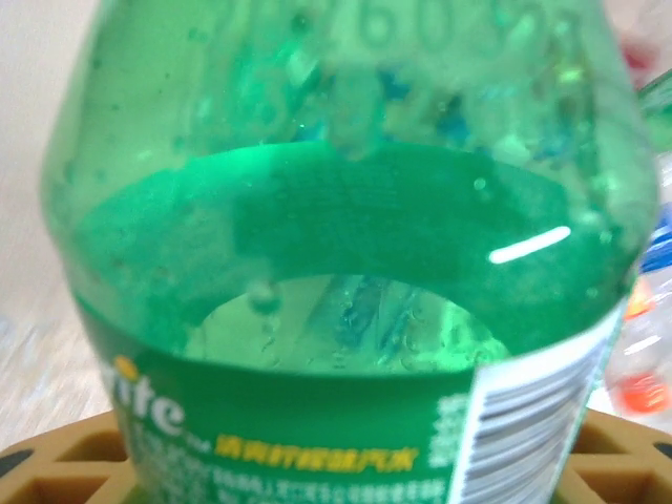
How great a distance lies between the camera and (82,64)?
0.285 meters

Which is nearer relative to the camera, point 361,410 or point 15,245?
point 361,410

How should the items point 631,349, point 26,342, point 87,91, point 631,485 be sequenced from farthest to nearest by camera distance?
point 631,349 > point 87,91 > point 26,342 > point 631,485

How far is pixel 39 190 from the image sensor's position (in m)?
0.255

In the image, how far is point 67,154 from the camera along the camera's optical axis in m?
0.261

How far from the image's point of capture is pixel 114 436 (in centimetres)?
7.1

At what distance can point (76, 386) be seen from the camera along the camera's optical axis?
0.238m

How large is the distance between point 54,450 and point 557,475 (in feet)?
0.243

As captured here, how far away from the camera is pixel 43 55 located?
281 mm

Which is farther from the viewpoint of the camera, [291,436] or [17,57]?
[17,57]

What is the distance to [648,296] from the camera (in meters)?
0.299

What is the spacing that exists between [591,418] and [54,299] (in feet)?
0.908

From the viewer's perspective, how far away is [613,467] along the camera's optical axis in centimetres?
5.7

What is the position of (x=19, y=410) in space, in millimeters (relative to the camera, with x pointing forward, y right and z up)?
(227, -175, -90)

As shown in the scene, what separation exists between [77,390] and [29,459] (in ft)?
0.690

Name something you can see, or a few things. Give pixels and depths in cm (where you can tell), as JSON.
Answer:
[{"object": "label", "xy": [316, 446], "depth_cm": 3.0}, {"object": "barcode", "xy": [525, 431]}]

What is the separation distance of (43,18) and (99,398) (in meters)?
0.265

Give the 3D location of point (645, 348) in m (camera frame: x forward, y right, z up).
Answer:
(0.354, 0.274, -0.086)
